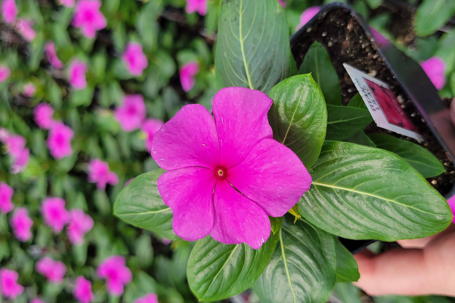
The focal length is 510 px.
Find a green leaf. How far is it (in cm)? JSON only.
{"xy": [371, 195], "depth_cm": 16.8}
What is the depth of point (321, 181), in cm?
18.1
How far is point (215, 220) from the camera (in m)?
0.165
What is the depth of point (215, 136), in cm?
16.6
